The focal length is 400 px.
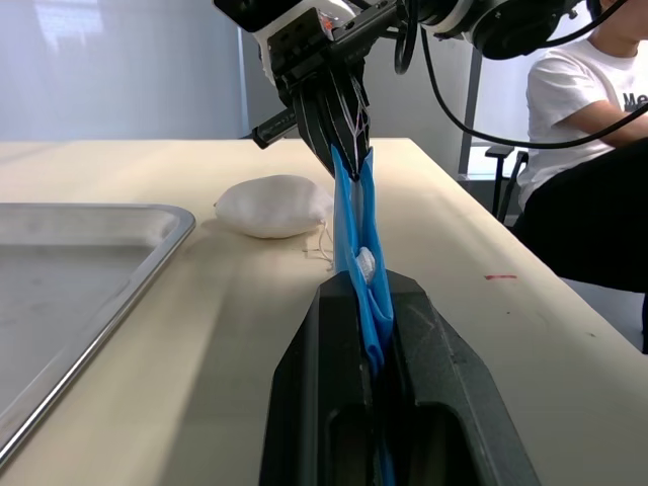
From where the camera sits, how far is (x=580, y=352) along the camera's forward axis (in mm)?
180

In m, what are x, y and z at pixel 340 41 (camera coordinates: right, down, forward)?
(0.009, -0.103, 0.203)

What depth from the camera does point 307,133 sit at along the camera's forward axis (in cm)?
21.2

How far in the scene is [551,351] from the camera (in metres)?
0.182

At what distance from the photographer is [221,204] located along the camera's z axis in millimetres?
302

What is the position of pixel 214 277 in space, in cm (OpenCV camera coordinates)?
(-6.8, 2.2, 25.0)

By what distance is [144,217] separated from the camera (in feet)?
1.002

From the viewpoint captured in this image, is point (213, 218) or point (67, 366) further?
point (213, 218)

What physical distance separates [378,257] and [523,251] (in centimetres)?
23.2

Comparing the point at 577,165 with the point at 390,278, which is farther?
the point at 577,165

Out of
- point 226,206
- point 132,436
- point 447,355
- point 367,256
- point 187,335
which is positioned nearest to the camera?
point 447,355

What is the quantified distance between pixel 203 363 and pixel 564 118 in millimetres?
1103

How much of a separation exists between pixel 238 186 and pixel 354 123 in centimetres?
14.2

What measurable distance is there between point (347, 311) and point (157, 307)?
0.182m

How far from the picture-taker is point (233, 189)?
308 mm

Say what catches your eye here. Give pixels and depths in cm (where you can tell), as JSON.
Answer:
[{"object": "person", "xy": [597, 91], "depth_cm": 96.5}, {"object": "blue film", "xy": [354, 213]}]

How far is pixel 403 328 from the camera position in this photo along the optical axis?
0.217 feet

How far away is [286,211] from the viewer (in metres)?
0.296
